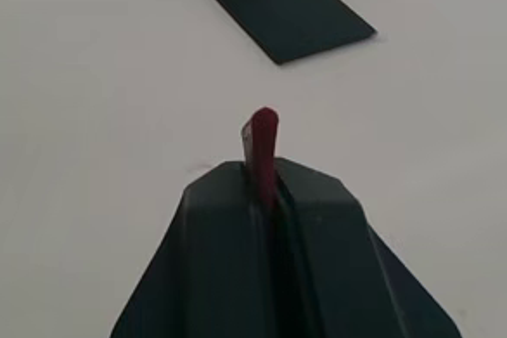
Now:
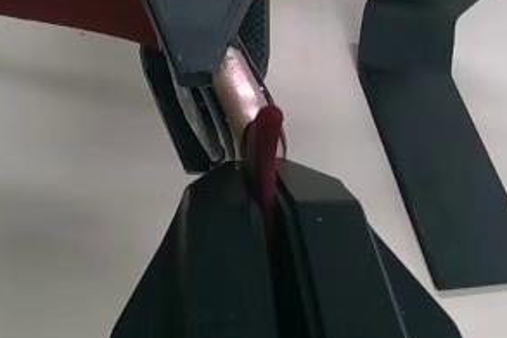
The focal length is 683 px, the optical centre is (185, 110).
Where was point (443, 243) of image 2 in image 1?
[277, 34]
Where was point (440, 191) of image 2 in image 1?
[267, 4]
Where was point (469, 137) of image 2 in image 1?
out of view
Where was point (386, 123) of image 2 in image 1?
out of view
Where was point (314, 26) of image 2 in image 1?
out of view
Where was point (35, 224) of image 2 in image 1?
out of view
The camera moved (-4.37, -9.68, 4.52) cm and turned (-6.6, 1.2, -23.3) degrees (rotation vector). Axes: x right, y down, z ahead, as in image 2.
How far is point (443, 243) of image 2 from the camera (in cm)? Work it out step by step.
Match in image 1: (277, 34)
Lens distortion: small
Without the rotation = (277, 34) rotated by (6.6, -1.2, 23.3) degrees = (303, -4)
Disparity in y = -4 - 243 = -247 px
Pixels from centre = -4 - 110 = -114 px
Depth = (focal length · move down - pixels from centre · move ahead) / disparity = (683 · (-9.68) - (-114) · 4.52) / (-247) = (-6611.44 - (-515.28)) / (-247) = -6096.16 / (-247) = 24.7 cm
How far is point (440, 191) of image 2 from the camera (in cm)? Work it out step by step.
Match in image 1: (267, 4)
Lens distortion: small
Without the rotation = (267, 4) rotated by (6.6, -1.2, 23.3) degrees = (306, -36)
Disparity in y = -36 - 191 = -227 px
Pixels from centre = -36 - 110 = -146 px
Depth = (focal length · move down - pixels from centre · move ahead) / disparity = (683 · (-9.68) - (-146) · 4.52) / (-227) = (-6611.44 - (-659.92)) / (-227) = -5951.52 / (-227) = 26.2 cm
